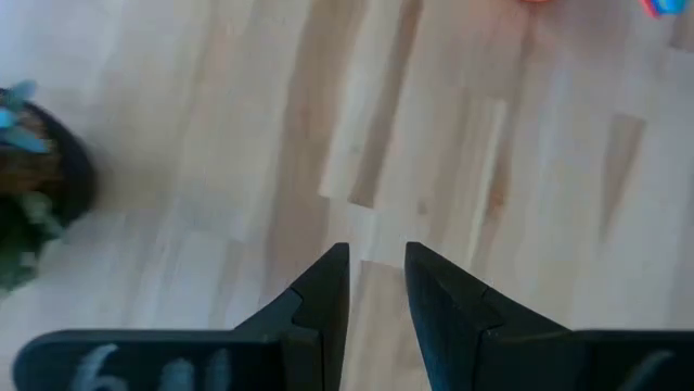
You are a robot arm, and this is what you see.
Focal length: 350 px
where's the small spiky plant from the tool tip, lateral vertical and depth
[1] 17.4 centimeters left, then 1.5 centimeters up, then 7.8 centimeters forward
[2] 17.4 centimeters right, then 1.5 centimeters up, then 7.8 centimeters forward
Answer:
1
